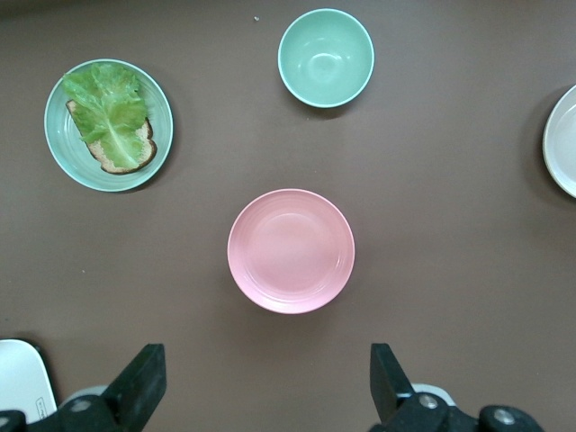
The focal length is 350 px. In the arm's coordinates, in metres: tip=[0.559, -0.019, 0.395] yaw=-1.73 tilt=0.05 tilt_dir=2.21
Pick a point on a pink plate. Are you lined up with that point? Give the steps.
Pink plate: pixel (291, 242)
Going straight down, the gripper lands at: (292, 228)
Offset right in the image ≈ -0.003 m
Offset up in the image ≈ -0.023 m
Image right, in the arm's axes = (cos(yaw), sin(yaw)) = (cos(-1.73), sin(-1.73)) = (-0.159, -0.987)
Image up, in the arm's axes = (-sin(yaw), cos(yaw)) = (0.987, -0.159)
Move = offset right × image right + offset up × image up = -0.003 × (-0.159, -0.987) + (-0.023) × (0.987, -0.159) = (-0.022, 0.007) m
Target = tip + move = (0.559, -0.019) + (-0.022, 0.007) = (0.537, -0.012) m
Length of the move = √((-0.022)² + 0.007²) = 0.023 m
Lined up (within 0.02 m)? 0.023 ≥ 0.02, so no
